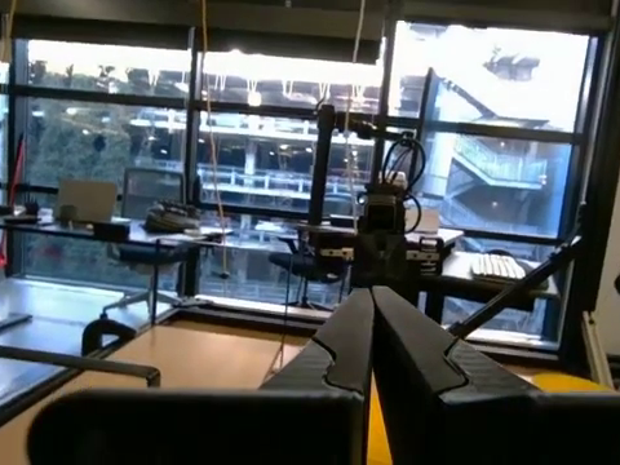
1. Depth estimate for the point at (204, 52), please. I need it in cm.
About 313.8 cm
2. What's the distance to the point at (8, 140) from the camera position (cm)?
About 324.9 cm
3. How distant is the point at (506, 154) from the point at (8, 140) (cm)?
About 381.1 cm
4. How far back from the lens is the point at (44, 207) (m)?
About 2.646 m
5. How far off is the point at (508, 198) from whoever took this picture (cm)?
About 319.2 cm
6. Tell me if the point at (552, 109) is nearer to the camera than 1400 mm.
Nope
